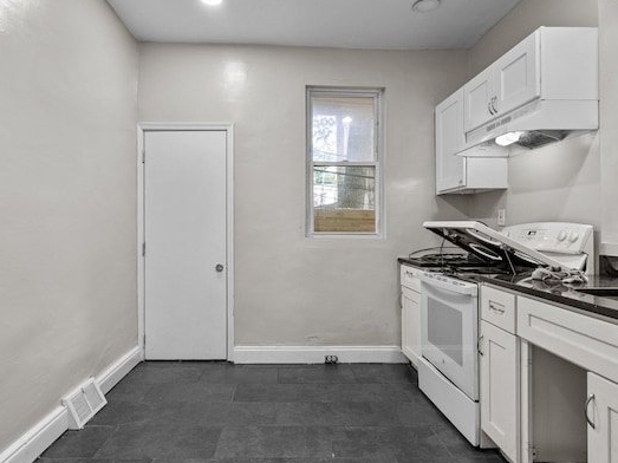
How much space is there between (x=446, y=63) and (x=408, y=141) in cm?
84

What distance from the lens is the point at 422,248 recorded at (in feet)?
10.8

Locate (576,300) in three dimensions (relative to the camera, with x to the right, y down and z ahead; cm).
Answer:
(98, 25, 131)

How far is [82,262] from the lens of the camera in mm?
2114

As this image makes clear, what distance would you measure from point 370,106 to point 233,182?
1.55 m

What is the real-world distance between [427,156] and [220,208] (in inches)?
79.9

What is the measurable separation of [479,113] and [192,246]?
2.58 meters

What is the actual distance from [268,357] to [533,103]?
273 centimetres

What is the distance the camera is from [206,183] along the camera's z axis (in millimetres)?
3064

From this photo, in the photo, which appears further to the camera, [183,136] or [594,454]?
[183,136]

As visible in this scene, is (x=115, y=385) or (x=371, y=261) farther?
(x=371, y=261)

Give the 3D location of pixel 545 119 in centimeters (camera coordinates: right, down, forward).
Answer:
(128, -61, 192)

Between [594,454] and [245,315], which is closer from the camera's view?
[594,454]

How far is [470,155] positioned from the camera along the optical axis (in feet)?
8.74

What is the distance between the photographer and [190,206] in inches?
121

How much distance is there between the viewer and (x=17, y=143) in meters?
1.57

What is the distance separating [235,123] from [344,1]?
1314mm

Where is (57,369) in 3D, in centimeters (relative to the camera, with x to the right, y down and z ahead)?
(-149, 82, 188)

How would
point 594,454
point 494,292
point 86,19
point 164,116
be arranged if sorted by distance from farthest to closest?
1. point 164,116
2. point 86,19
3. point 494,292
4. point 594,454

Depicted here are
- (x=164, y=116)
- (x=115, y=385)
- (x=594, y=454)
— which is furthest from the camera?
(x=164, y=116)

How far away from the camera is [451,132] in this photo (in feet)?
9.51

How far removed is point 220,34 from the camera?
2.89 meters

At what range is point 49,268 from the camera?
1.80 metres
